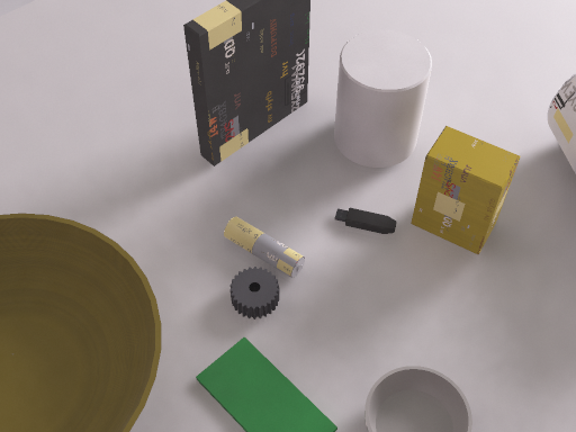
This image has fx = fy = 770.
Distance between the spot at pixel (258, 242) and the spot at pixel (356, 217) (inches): 2.5
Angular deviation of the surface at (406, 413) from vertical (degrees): 90
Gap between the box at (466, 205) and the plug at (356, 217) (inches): 0.4
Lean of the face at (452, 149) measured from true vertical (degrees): 90
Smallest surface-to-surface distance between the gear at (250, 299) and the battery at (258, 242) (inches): 0.3
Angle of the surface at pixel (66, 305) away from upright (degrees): 62
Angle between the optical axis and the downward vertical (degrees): 37
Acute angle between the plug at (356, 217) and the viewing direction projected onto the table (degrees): 75
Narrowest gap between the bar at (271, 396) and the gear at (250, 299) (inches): 0.5
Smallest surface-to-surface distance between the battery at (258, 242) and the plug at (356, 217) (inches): 1.5
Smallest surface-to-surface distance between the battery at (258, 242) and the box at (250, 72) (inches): 2.0
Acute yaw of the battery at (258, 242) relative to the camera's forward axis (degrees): 54
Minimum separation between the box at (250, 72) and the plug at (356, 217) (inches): 3.2
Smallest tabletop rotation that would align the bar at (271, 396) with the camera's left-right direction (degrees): 46
